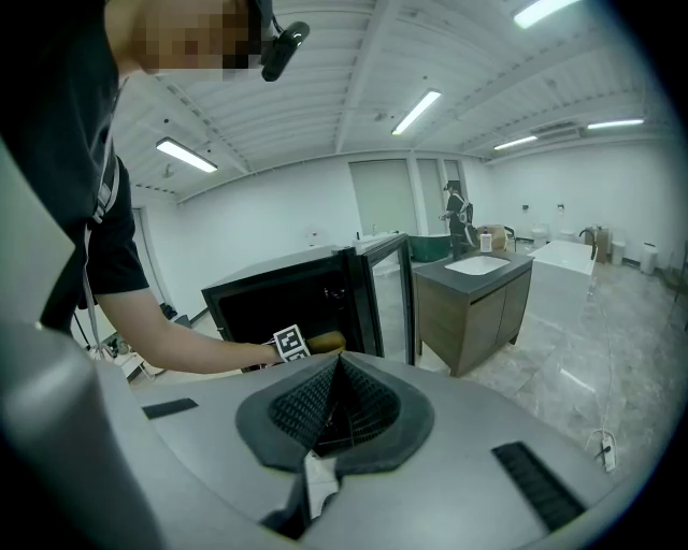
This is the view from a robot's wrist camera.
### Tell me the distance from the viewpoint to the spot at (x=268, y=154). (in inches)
The range from the camera to the spot at (x=268, y=154) is 104.1 in.

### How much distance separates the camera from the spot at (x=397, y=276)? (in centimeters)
The spot at (x=397, y=276) sits 60.6 cm from the camera.

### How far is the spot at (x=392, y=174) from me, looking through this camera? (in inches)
Measured from the camera, the spot at (x=392, y=174) is 139.0 in away.

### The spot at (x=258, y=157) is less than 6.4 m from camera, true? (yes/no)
Yes

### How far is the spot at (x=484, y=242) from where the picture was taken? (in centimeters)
Seen from the camera, the spot at (x=484, y=242) lies at a depth of 102.6 cm.

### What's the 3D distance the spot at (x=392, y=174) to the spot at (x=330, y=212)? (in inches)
The spot at (x=330, y=212) lies at a distance from the spot at (x=392, y=174) of about 73.0 in.

